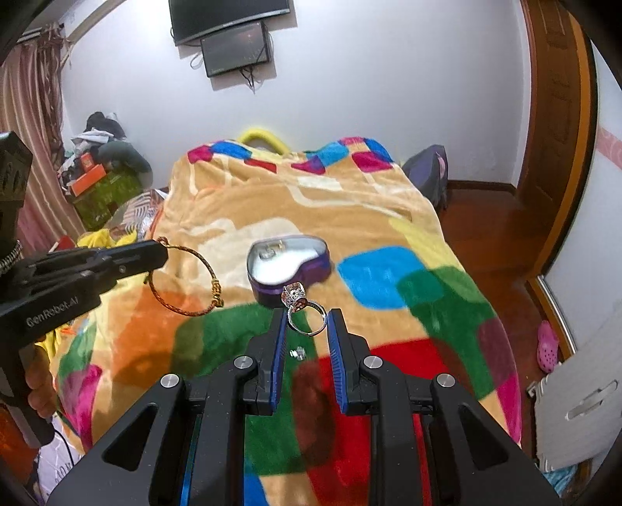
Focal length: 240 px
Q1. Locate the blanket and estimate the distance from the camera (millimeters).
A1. <369, 218>, 358 millimeters

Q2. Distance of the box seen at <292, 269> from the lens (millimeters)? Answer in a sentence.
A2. It's 254 millimeters away.

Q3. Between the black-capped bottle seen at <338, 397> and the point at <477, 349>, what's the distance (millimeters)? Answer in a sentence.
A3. I don't see a black-capped bottle.

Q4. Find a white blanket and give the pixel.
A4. This image doesn't seem to have a white blanket in it.

